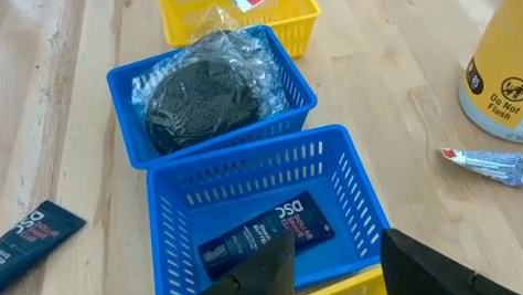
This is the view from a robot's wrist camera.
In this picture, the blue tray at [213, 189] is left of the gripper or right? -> Left.
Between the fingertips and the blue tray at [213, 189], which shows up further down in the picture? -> The fingertips.
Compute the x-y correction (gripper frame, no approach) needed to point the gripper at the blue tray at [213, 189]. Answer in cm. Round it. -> Left by 8 cm, then down by 5 cm.
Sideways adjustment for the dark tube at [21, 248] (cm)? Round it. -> Left by 23 cm.
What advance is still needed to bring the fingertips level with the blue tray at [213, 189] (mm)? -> 173 mm.
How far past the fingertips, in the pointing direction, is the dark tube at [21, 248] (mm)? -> 139 mm.
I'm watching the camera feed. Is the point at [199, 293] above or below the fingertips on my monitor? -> Below.
